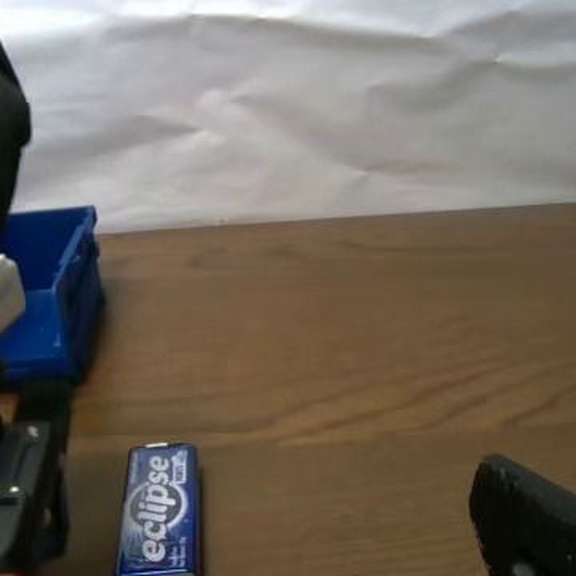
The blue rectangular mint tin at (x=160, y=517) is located 18.1 centimetres from the end effector's fingertips.
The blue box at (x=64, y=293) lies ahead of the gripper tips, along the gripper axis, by 24.5 centimetres.
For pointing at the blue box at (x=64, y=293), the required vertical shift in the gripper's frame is down.
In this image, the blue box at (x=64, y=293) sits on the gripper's left.
